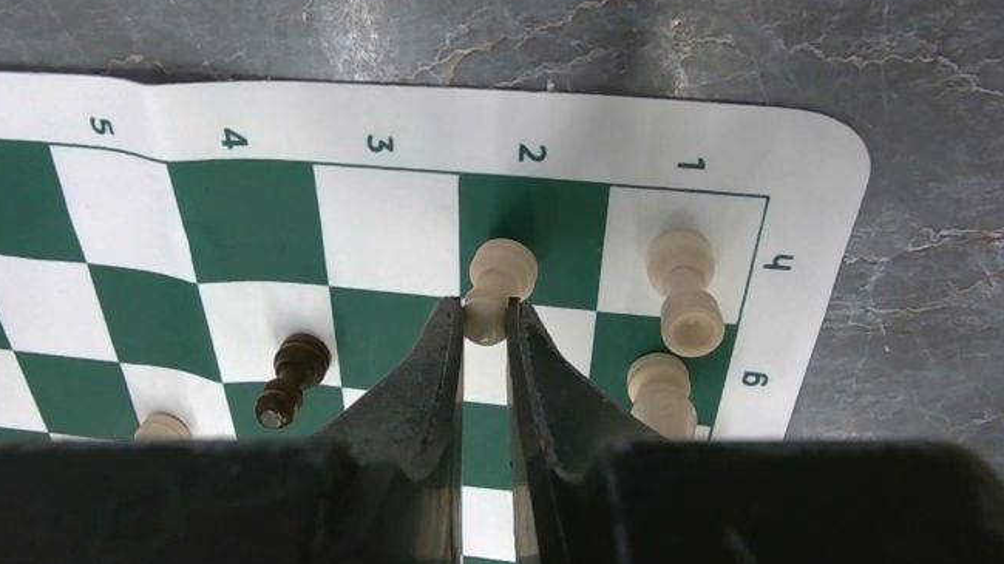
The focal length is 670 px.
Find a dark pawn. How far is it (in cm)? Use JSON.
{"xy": [300, 363], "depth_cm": 18.8}
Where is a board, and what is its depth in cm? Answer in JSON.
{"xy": [164, 224], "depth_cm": 18.1}
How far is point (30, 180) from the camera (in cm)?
18.1
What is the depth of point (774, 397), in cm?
18.5
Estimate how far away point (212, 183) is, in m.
0.17
